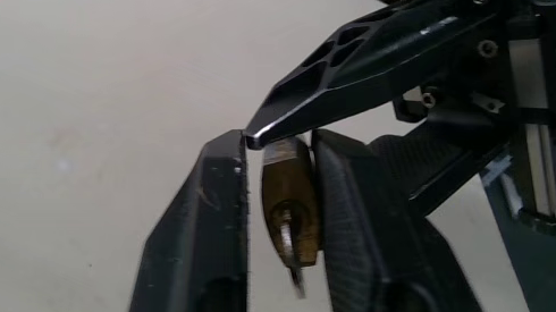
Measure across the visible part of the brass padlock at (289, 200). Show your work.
Actual size ≈ 2.5 cm
Edges: (280, 142), (301, 267)
Size in the image = √((301 − 280)² + (267 − 142)²) = 127 px
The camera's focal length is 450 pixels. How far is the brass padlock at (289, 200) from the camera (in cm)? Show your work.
Distance = focal length × actual size / size in the image = 450 × 2.5 / 127 = 8.9 cm
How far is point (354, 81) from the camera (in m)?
0.097
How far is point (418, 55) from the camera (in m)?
0.107
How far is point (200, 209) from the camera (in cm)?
6.8
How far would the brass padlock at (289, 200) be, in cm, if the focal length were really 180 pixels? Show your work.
Distance = focal length × actual size / size in the image = 180 × 2.5 / 127 = 3.5 cm
